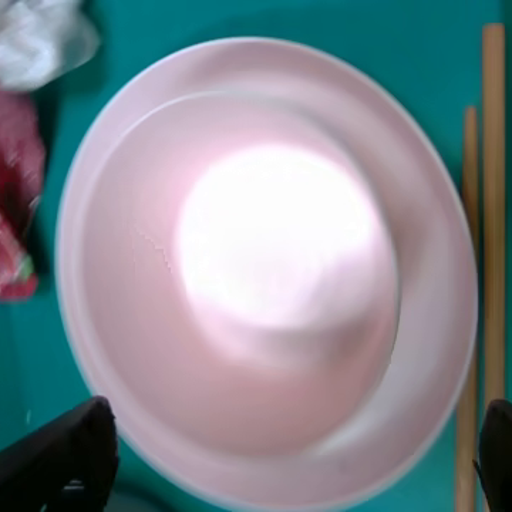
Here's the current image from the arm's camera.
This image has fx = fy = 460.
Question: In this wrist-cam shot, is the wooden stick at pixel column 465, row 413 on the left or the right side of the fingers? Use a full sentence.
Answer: To line up with the wooden stick at pixel column 465, row 413, the gripper must shift right.

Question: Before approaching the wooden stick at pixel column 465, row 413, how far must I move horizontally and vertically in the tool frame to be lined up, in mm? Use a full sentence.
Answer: The alignment correction needed for the wooden stick at pixel column 465, row 413 in the gripper's own frame is 62 mm right and 52 mm down.

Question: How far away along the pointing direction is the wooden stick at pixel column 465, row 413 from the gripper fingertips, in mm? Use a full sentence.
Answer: Along the gripper's pointing direction, the wooden stick at pixel column 465, row 413 lies ahead of the fingertips by 58 mm.

